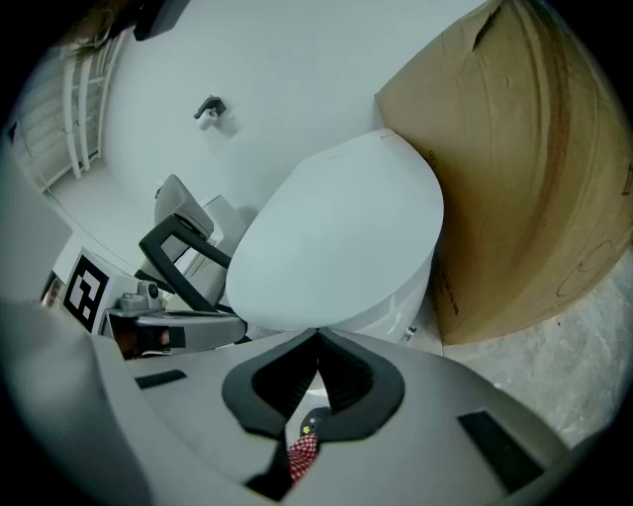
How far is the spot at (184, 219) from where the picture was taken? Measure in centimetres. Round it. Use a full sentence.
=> The z-distance from the camera to the spot at (184, 219) is 28 centimetres.
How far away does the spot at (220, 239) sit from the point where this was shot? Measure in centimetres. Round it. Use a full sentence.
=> The spot at (220, 239) appears at a camera distance of 85 centimetres.
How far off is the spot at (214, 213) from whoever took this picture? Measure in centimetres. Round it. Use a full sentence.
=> From the lens, the spot at (214, 213) is about 81 centimetres away.
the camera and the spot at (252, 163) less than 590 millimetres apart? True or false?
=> false
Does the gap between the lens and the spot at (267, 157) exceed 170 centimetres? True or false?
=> false
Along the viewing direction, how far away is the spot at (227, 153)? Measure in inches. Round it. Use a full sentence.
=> The distance from the camera to the spot at (227, 153) is 31 inches.
